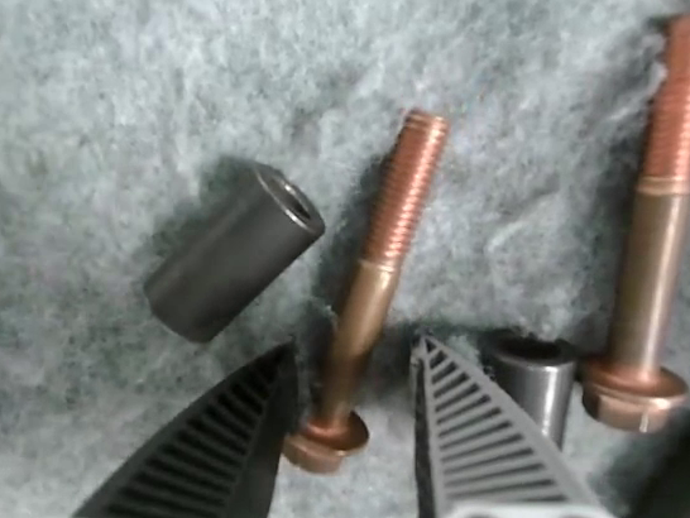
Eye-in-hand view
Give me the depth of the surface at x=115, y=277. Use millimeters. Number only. 119
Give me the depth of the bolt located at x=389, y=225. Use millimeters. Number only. 105
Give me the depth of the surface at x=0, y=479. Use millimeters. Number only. 135
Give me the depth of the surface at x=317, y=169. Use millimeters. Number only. 110
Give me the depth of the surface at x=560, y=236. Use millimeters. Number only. 111
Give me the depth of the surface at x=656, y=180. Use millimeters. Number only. 101
